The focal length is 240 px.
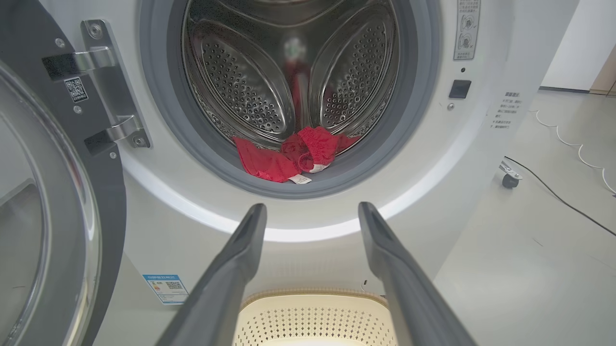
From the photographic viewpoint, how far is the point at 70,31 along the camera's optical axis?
8.34 inches

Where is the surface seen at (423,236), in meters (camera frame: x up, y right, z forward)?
(-0.090, 0.200, 0.413)

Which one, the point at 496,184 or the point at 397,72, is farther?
the point at 496,184

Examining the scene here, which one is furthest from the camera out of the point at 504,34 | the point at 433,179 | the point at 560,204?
the point at 560,204

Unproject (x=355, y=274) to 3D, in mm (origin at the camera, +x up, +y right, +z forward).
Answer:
(-177, 92, 469)

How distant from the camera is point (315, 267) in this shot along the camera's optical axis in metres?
0.449

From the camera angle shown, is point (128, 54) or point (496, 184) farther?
point (496, 184)

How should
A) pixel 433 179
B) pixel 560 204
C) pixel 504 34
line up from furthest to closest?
pixel 560 204 > pixel 433 179 > pixel 504 34

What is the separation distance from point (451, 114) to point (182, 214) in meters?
0.399

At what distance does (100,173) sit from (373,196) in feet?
1.109

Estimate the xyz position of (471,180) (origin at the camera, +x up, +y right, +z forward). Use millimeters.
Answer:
(8, 239, 344)

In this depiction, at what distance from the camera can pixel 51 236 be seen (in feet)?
0.576

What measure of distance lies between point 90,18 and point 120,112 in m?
0.095

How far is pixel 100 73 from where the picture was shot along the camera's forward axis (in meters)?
0.236

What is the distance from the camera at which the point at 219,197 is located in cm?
35.1

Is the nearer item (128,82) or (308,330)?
(128,82)

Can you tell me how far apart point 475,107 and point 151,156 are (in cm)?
41.5

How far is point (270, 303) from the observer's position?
410 millimetres

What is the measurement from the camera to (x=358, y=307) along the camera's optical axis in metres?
0.408

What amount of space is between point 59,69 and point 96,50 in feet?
0.174

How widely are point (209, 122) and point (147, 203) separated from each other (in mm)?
154

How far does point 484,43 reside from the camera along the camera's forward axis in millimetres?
248

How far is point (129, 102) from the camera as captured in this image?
262mm
